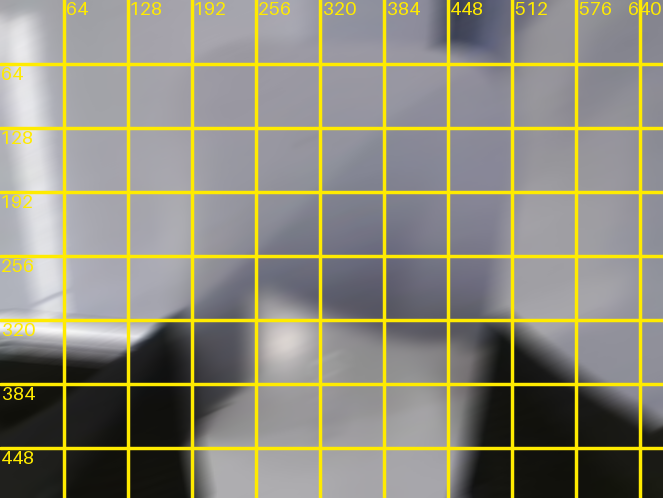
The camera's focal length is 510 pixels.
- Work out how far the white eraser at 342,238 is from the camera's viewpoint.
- It's 92 mm away.
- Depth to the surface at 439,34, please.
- It's 192 mm away.
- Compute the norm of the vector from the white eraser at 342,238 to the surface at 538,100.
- The distance is about 148 mm.
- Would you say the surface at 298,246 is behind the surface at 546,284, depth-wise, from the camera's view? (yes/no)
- no
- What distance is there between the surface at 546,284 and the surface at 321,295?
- Looks like 170 mm.
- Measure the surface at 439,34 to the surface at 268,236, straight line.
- Close to 135 mm.
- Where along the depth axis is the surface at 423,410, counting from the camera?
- About 104 mm.
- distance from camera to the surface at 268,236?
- Roughly 92 mm from the viewpoint.
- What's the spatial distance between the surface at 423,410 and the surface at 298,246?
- Just about 43 mm.
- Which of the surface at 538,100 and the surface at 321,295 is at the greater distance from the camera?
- The surface at 538,100 is farther.
